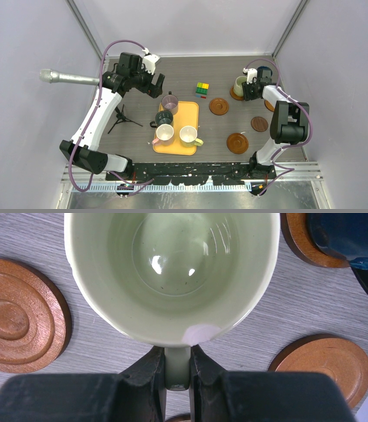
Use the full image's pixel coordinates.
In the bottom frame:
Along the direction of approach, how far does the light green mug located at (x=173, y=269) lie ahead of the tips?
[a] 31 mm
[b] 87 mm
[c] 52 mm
[c] 52 mm
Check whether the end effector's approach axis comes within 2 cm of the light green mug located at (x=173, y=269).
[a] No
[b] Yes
[a] No
